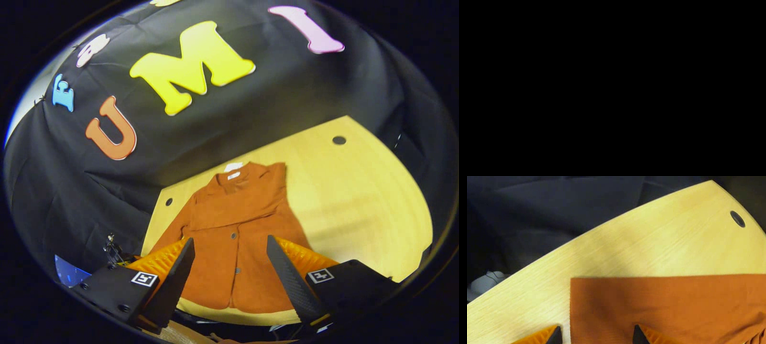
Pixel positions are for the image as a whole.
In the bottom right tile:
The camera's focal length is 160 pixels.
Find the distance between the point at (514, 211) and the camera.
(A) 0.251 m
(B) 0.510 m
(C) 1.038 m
B
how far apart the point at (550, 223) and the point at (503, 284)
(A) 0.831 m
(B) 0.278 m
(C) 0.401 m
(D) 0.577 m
D
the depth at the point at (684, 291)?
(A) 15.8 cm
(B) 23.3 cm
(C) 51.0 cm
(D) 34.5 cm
A
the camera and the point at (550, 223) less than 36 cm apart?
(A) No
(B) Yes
A
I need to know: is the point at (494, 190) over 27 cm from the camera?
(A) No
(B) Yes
B
